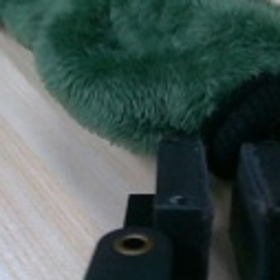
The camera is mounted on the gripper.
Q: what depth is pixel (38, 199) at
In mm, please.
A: around 132 mm
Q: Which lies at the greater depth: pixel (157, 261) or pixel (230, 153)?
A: pixel (230, 153)
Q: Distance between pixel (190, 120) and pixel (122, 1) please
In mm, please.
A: around 41 mm
